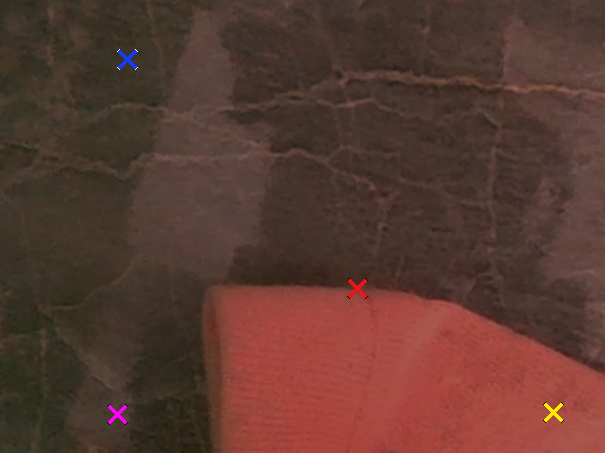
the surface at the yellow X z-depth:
8.6 centimeters
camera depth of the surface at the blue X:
8.7 centimeters
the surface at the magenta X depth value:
9.3 centimeters
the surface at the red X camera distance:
8.9 centimeters
